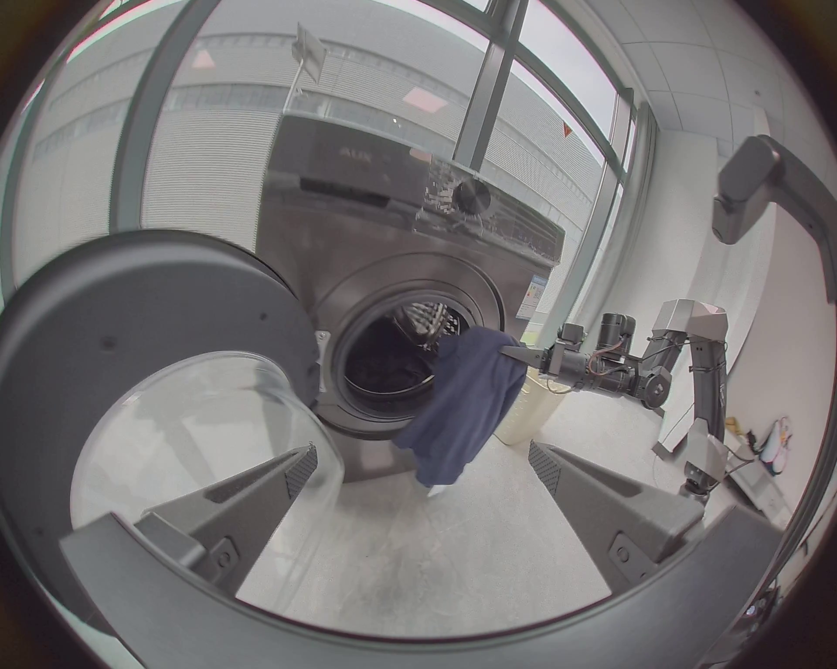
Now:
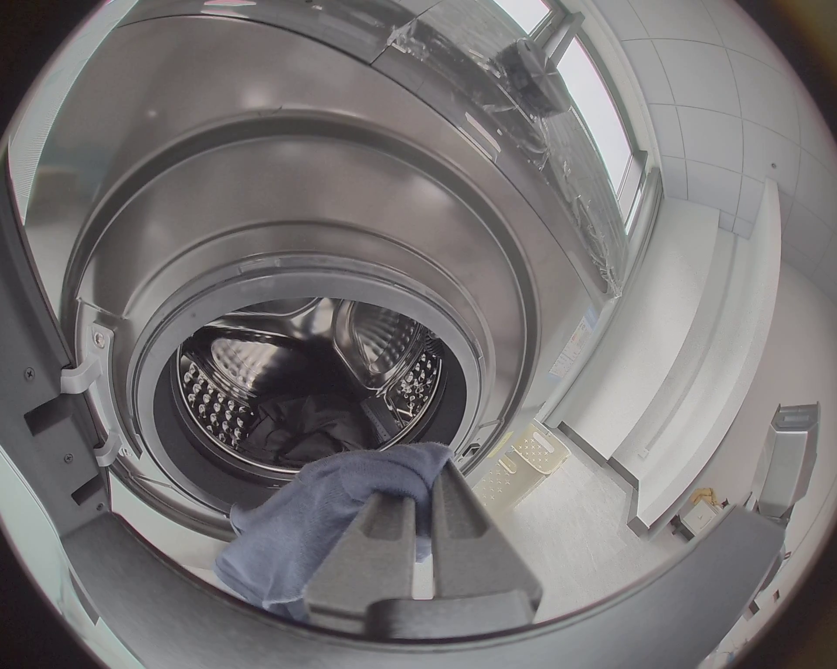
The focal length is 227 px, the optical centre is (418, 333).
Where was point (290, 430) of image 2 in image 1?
[379, 374]
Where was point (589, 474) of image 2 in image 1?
[617, 407]
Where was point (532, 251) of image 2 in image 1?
[484, 266]
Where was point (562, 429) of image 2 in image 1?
hidden
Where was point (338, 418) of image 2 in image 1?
[407, 361]
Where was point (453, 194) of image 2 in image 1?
[446, 259]
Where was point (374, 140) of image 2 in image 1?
[418, 253]
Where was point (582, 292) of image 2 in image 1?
[525, 271]
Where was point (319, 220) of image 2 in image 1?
[405, 281]
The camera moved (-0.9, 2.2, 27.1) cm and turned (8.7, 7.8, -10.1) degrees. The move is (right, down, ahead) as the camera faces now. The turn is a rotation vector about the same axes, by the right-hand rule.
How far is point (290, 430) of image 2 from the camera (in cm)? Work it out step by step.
Match in image 1: (379, 374)
Lens distortion: too large to triangulate
Depth by eye ≈ 32.5 cm
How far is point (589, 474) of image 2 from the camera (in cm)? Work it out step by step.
Match in image 1: (617, 407)
Lens distortion: too large to triangulate
Depth by eye ≈ 134.7 cm
